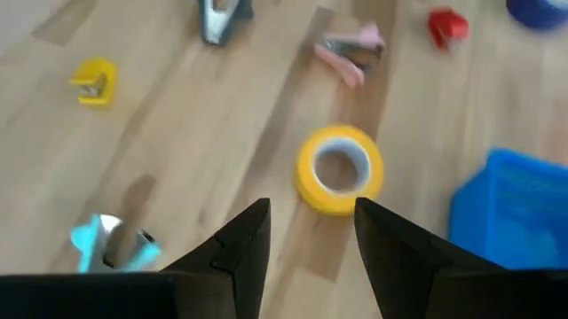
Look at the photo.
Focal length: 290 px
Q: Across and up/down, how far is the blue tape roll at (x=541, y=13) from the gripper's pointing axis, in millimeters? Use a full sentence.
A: It's 232 millimeters to the right and 91 millimeters up in the gripper's frame.
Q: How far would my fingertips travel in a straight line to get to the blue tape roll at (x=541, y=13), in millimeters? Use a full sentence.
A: The blue tape roll at (x=541, y=13) lies roughly 326 millimeters from the fingertips.
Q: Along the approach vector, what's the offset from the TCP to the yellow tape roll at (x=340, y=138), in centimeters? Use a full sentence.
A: The along-axis distance from the fingertips to the yellow tape roll at (x=340, y=138) works out to 10.3 centimeters.
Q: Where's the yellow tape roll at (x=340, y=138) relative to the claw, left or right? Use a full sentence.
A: In the photo, the yellow tape roll at (x=340, y=138) is found to the right of the gripper.
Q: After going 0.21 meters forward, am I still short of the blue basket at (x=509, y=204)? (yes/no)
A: No.
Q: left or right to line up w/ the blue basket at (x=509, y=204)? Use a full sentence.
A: From the hand's current position, the blue basket at (x=509, y=204) is to the right.
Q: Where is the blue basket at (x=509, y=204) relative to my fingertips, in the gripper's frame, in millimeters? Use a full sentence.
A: Move 158 millimeters to the right, 53 millimeters down and 96 millimeters forward.
